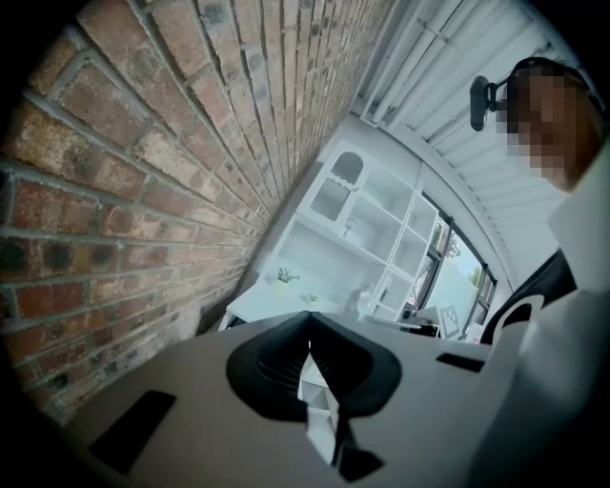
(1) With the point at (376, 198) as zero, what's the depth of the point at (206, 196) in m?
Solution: -0.878
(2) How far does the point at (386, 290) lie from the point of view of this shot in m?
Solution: 1.114
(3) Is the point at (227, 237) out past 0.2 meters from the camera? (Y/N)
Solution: Y
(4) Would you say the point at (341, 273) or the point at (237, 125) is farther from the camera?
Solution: point at (341, 273)
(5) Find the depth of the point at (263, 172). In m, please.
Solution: 0.475
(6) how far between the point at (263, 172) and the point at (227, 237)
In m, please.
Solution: 0.272
